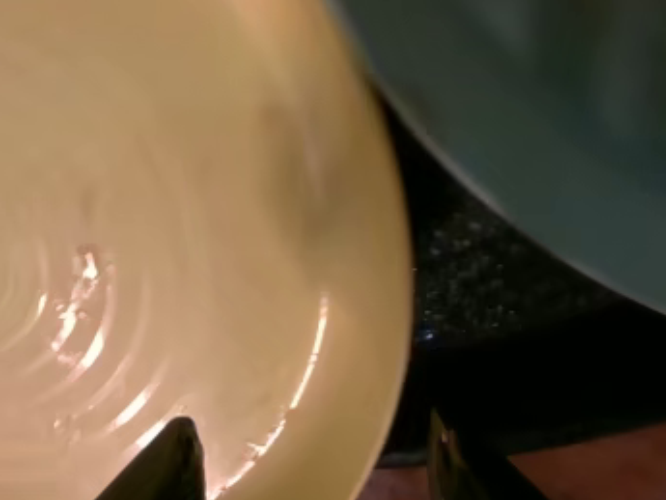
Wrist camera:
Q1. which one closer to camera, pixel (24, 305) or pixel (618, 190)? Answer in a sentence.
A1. Depth-wise, of pixel (24, 305) and pixel (618, 190), the nearer is pixel (618, 190).

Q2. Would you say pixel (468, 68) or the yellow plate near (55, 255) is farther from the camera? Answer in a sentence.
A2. Seen from the camera, of pixel (468, 68) and the yellow plate near (55, 255) the further one is the yellow plate near (55, 255).

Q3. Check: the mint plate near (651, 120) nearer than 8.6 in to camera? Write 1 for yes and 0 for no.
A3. 1

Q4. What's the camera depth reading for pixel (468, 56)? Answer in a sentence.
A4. In this image, the depth of pixel (468, 56) is roughly 4.0 in.

